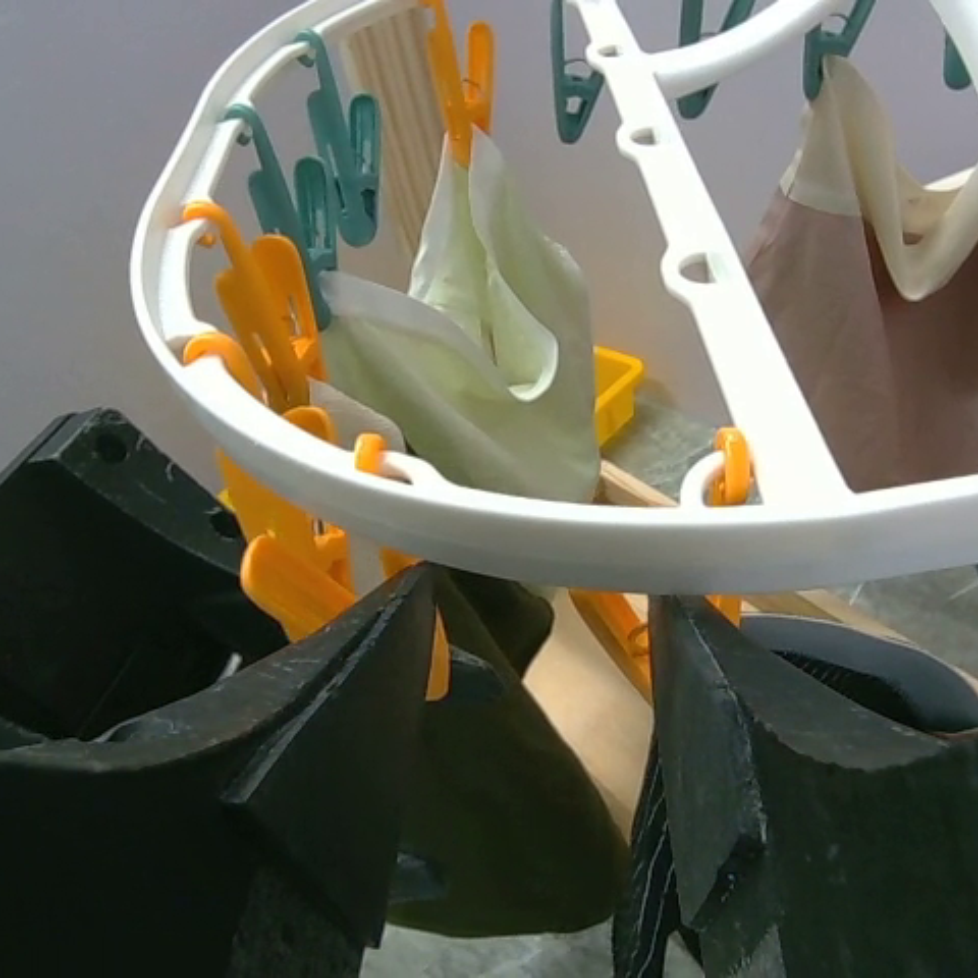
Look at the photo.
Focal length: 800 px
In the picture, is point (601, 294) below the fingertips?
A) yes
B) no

B

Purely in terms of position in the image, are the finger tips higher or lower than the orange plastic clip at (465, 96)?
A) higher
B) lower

B

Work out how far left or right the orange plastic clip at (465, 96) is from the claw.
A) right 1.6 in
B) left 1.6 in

B

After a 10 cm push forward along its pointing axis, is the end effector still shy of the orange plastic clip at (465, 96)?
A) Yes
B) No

A

